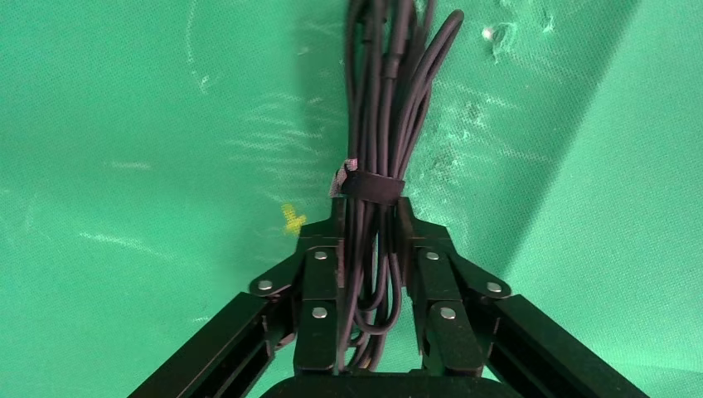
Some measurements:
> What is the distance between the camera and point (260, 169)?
16.3 centimeters
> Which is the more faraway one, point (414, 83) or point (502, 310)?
Point (414, 83)
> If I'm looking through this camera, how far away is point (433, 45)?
13.4 centimeters
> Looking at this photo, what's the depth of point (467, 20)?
14.4 centimeters
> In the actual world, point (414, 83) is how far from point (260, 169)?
7.7 centimeters
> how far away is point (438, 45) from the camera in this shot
13.4 centimeters
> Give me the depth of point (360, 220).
14.5 centimeters
